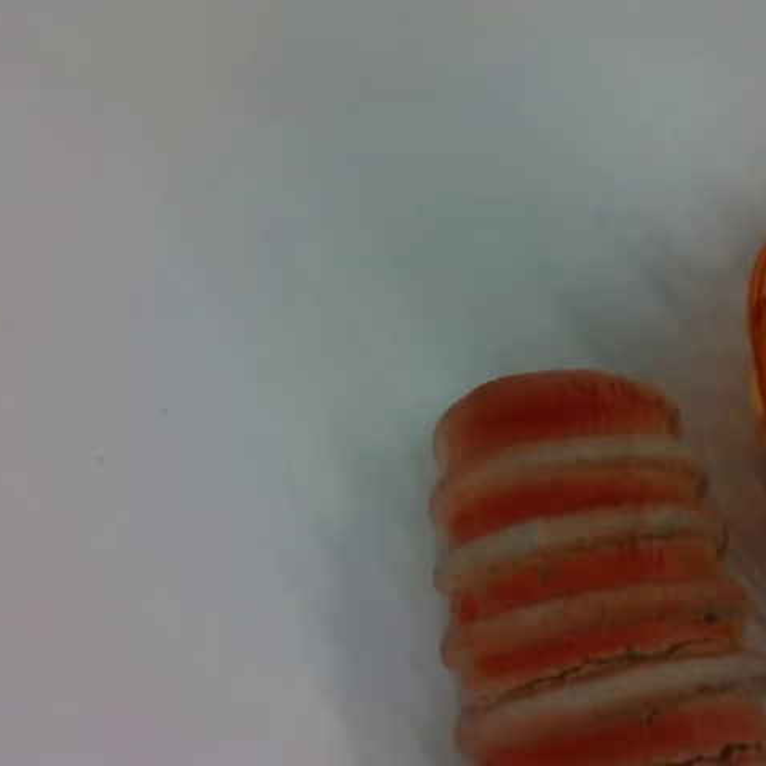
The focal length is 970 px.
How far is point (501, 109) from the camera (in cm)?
28.3
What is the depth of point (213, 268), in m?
0.243
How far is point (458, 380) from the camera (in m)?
0.241
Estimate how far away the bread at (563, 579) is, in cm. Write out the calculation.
Real size ≈ 5.6 cm
Edges: (442, 592), (723, 563)
Size in the image = √((723 - 442)² + (592 - 563)²) = 282 px
Depth = focal length · real size / size in the image = 970 · 5.6 / 282 = 19.3 cm
